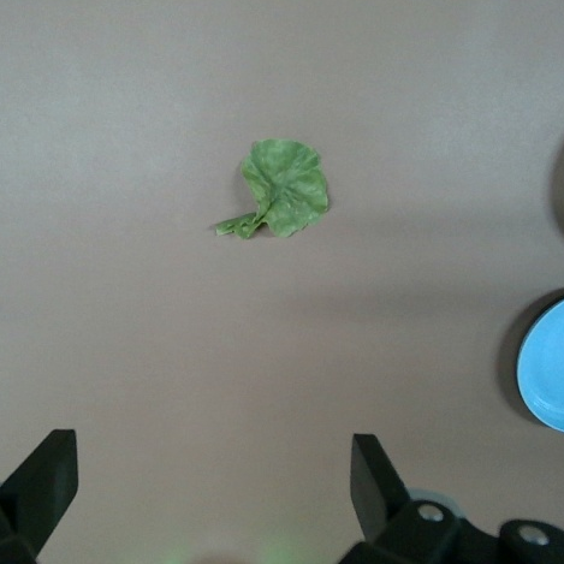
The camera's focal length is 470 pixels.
1. Please state the horizontal and vertical adjustment that aligns the gripper's axis with the green lettuce. Use cm.
Right: 5.1 cm, then up: 13.2 cm
2. Forward distance along the gripper's pointing direction, fingertips to the green lettuce in cm?
39.6 cm
